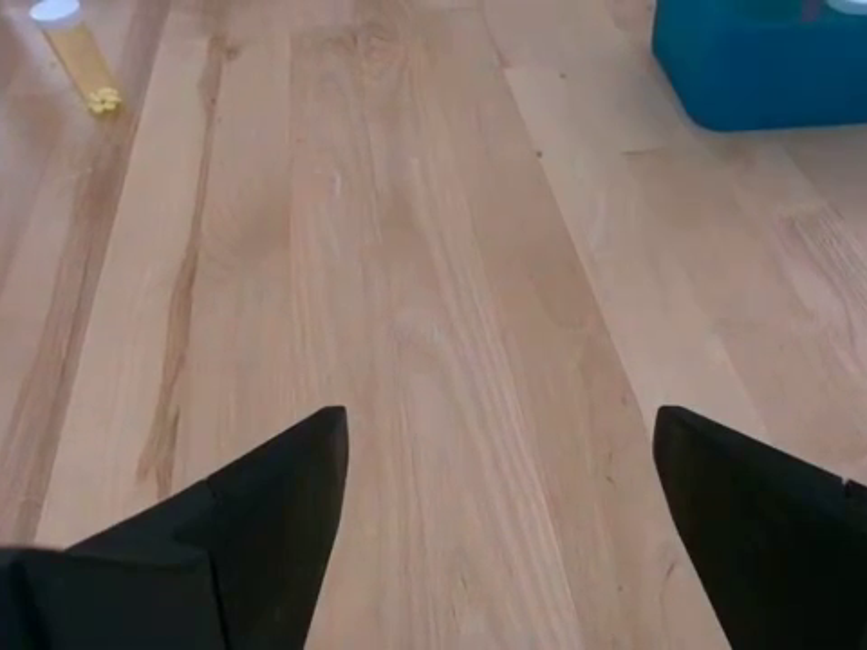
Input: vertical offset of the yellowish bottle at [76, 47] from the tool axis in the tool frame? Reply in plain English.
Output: Move 4 inches up.
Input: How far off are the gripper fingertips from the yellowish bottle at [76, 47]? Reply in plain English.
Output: Something like 14 inches.
